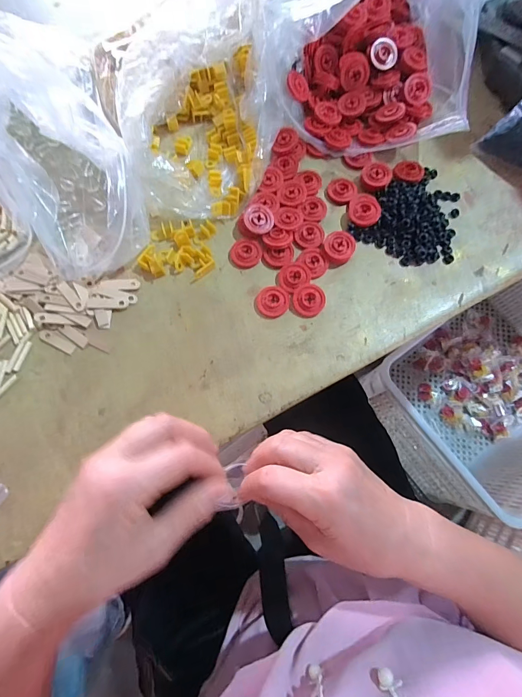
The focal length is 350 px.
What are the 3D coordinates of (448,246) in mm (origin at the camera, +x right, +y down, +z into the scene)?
(201, -110, 373)

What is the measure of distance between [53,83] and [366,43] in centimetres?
35.3

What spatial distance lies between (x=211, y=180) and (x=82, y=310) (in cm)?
19.2

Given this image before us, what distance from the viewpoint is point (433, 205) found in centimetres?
38.3

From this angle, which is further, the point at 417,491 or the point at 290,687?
the point at 417,491

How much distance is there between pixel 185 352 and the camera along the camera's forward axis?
0.339 m

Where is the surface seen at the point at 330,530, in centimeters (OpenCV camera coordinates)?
(4.4, 11.5, 21.9)

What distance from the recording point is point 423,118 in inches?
15.85

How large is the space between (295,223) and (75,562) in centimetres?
34.0

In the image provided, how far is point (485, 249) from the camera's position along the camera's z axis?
375 mm

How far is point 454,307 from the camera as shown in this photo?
0.356 m

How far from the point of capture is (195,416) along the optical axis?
321 millimetres

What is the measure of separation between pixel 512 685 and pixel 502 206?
423 mm

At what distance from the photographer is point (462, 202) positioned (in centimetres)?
39.0

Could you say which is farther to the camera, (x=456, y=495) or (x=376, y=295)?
(x=456, y=495)

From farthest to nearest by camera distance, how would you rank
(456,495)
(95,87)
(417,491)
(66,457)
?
(417,491)
(456,495)
(95,87)
(66,457)

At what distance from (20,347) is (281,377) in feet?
0.838

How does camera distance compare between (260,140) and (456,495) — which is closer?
(260,140)

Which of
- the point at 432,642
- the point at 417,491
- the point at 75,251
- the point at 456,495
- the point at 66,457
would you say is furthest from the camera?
the point at 417,491

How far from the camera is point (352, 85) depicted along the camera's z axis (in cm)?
40.4

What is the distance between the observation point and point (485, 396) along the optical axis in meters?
1.040

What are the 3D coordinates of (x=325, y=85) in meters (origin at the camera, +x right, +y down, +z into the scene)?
(0.076, -0.309, 0.408)

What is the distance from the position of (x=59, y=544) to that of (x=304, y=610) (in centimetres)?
26.0
